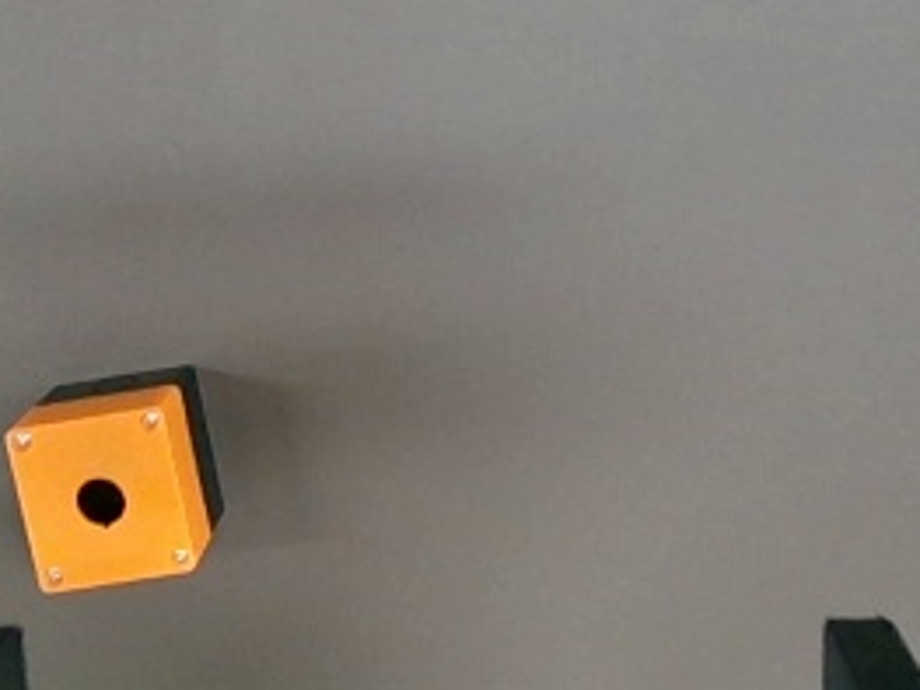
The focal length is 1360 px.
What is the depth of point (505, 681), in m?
0.68
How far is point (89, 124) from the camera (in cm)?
63.6
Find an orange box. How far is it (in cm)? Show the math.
Pixel: (113, 474)
Endpoints: (95, 383), (134, 579)
Size in pixels = sqrt((134 - 95)**2 + (579 - 383)**2) = 200 px
Actual size ~ 9.0 cm
Distance = focal length * actual size / size in pixels = 1360 * 9.0 / 200 = 61.2 cm
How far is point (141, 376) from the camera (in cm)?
65.4
